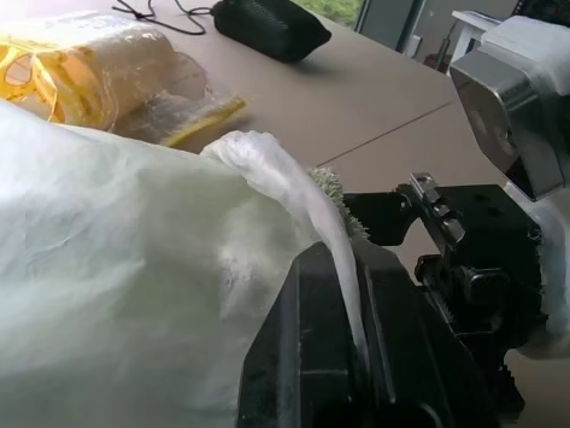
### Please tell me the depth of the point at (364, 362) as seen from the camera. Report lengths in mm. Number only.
64

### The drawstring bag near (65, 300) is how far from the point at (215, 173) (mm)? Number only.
42

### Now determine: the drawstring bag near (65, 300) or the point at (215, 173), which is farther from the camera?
point at (215, 173)

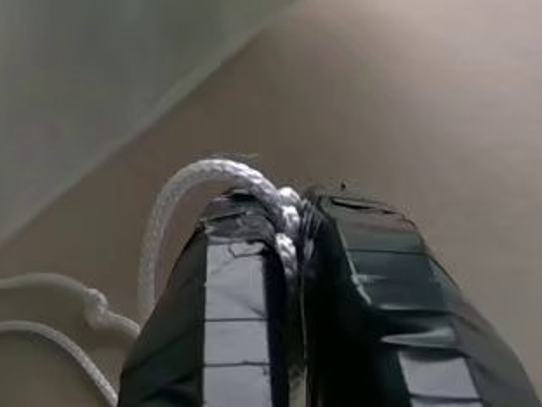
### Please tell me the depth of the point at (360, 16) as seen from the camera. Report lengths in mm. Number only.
238

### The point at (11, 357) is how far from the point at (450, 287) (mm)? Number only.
134

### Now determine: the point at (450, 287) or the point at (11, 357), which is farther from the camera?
point at (11, 357)

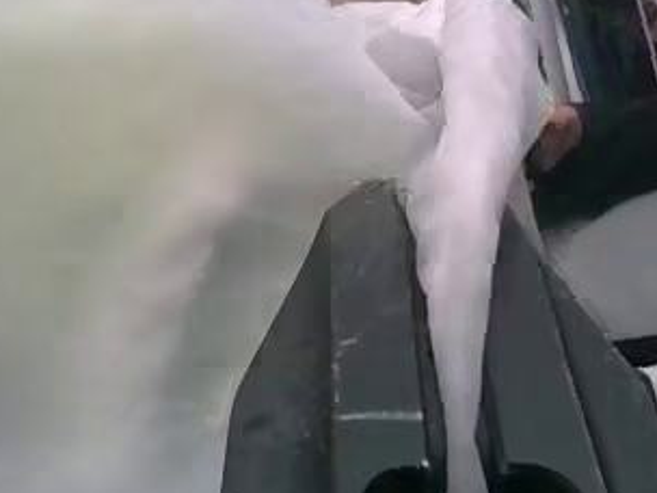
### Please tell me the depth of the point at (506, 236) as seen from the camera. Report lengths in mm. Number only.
79

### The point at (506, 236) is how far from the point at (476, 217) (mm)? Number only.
4

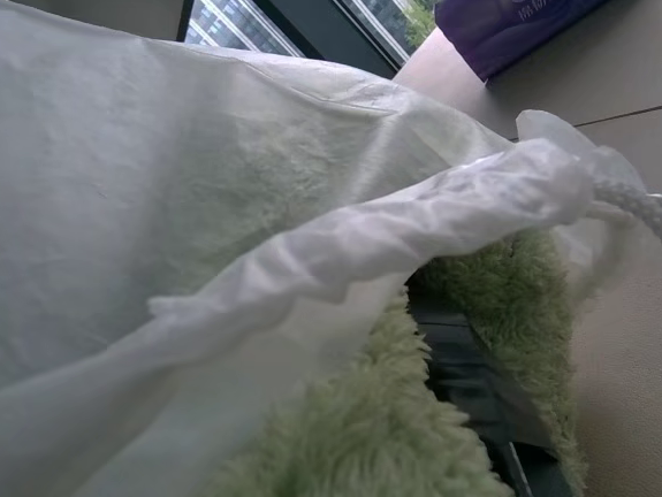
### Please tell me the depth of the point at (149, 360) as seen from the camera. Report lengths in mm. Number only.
75

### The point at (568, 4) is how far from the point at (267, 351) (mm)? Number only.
312

